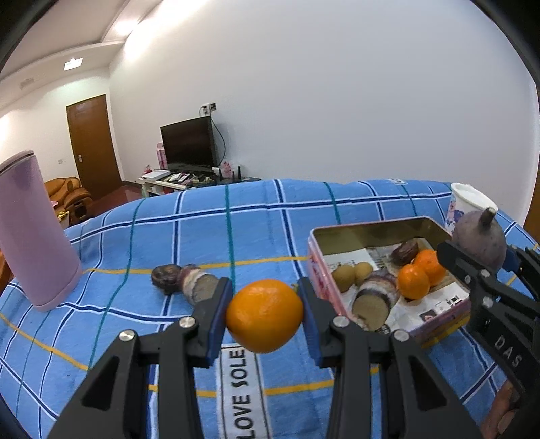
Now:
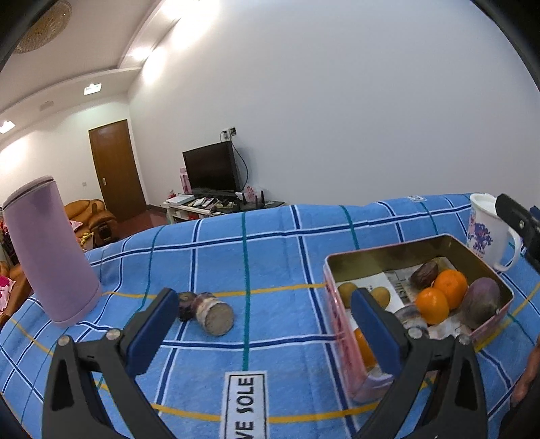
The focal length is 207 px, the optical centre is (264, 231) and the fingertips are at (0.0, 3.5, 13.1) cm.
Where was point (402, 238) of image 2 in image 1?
[383, 216]
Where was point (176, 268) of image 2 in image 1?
[158, 241]
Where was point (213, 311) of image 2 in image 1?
[200, 283]
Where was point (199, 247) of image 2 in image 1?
[182, 219]
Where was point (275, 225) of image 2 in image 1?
[259, 198]
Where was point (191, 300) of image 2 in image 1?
[177, 272]
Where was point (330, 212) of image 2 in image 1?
[314, 187]
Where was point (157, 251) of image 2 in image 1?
[139, 224]
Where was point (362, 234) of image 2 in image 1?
[345, 211]
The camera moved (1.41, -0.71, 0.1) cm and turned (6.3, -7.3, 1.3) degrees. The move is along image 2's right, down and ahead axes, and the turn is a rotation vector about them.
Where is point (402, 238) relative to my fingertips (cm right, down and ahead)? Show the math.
Match in image 1: (383, 216)
Lens distortion: too large to triangulate
Estimated depth ≈ 26.1 cm
Right of the camera ≈ 20.8 cm
Down from the camera ≈ 1.0 cm
From the fingertips = (right, down, depth) − fingertips = (20.8, 1.0, 26.1) − (0.0, 3.5, 13.1) = (20.8, -2.5, 13.0) cm
Would the fingertips close on that exact spot? no
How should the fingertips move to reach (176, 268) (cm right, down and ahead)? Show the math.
Match in image 1: (158, 241)
Lens distortion: too large to triangulate
Estimated depth ≈ 28.5 cm
Right of the camera ≈ -13.1 cm
Down from the camera ≈ 5.6 cm
From the fingertips = (right, down, depth) − fingertips = (-13.1, 5.6, 28.5) − (0.0, 3.5, 13.1) = (-13.1, 2.1, 15.4) cm
Would the fingertips close on that exact spot? no
